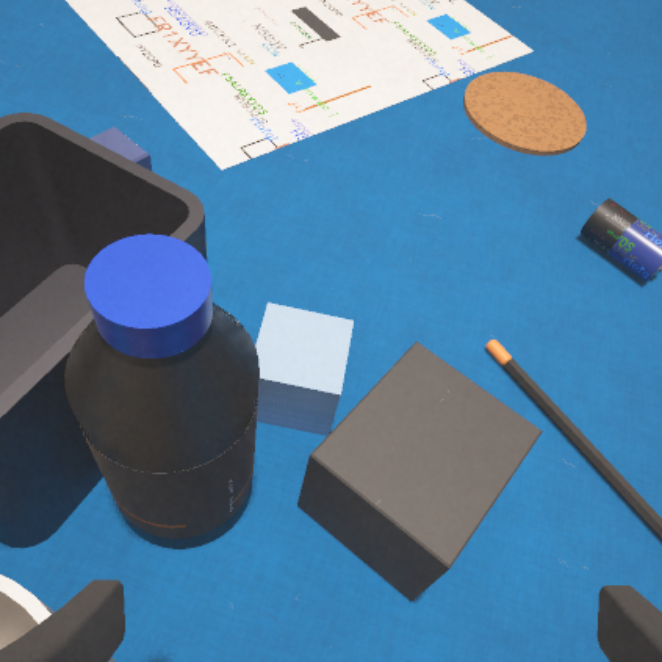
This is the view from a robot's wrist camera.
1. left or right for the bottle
left
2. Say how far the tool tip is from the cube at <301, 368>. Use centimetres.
approx. 14.0 cm
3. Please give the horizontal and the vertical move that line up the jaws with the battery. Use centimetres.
right by 15.8 cm, up by 10.2 cm
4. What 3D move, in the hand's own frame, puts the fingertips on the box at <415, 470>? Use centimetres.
right by 2.1 cm, up by 0.4 cm, forward by 9.6 cm
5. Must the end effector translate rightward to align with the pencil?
yes
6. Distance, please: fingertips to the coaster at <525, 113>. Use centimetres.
approx. 41.4 cm
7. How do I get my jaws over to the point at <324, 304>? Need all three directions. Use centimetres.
left by 1.8 cm, up by 6.4 cm, forward by 20.6 cm
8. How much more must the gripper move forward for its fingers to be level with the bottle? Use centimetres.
approx. 3.7 cm
